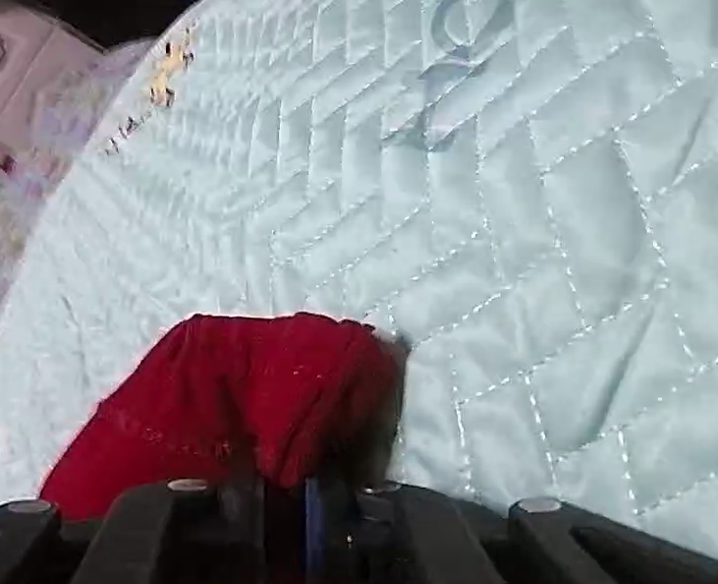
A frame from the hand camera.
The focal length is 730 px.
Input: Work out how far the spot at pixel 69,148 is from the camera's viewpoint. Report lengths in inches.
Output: 24.1 inches
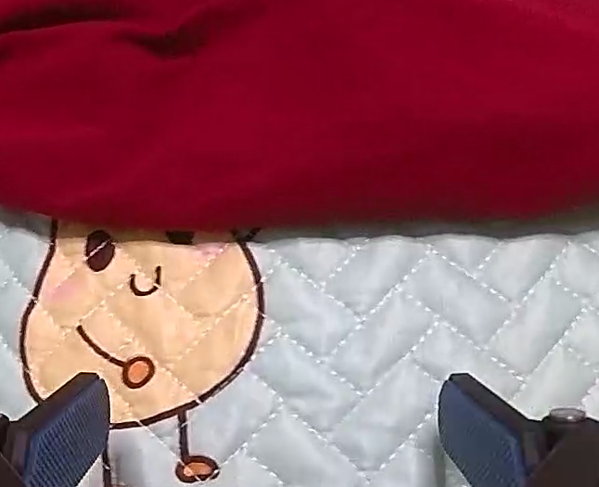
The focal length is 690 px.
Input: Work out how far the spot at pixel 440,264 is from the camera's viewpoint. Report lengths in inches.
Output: 7.6 inches
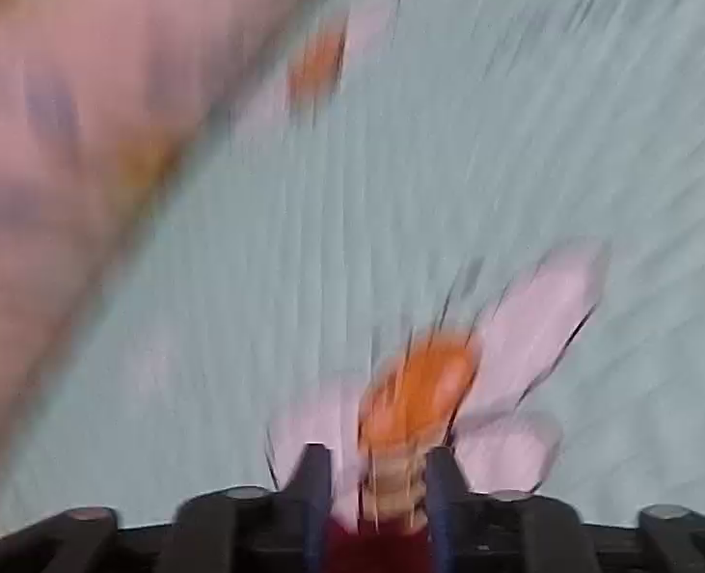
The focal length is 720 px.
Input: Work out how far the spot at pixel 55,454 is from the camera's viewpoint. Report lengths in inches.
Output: 15.8 inches
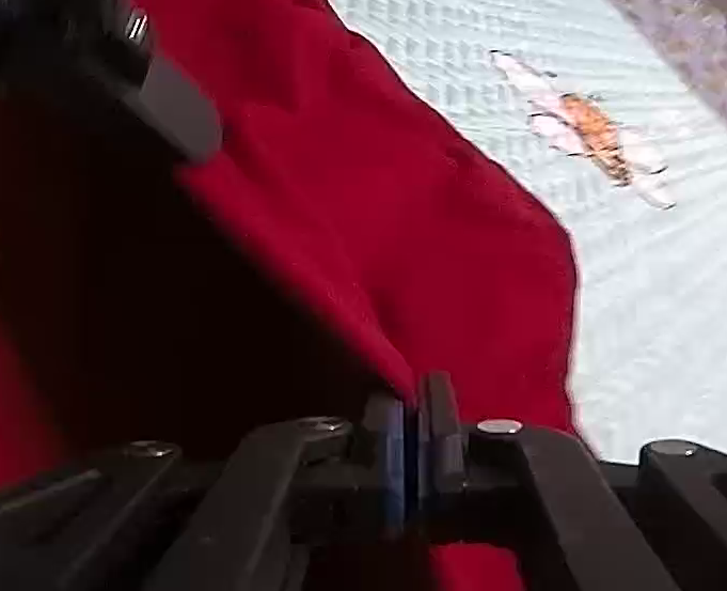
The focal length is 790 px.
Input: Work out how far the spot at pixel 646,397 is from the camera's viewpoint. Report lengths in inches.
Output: 14.8 inches
